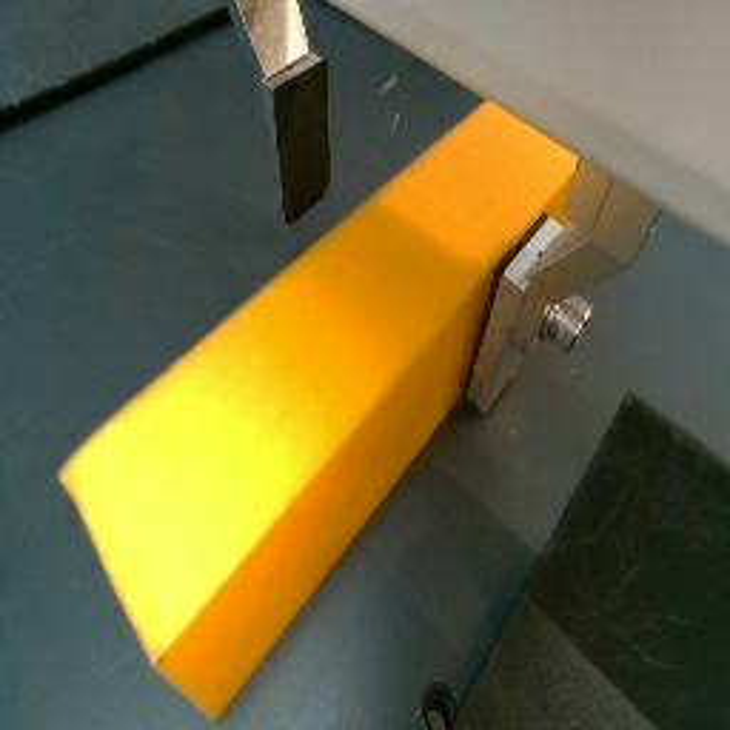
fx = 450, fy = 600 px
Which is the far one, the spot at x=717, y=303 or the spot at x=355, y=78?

spot at x=355, y=78

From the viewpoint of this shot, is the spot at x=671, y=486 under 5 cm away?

Nope

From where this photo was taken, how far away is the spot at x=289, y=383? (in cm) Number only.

9

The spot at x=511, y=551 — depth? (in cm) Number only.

11

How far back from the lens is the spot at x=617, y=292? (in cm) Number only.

16

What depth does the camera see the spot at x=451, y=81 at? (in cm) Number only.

24

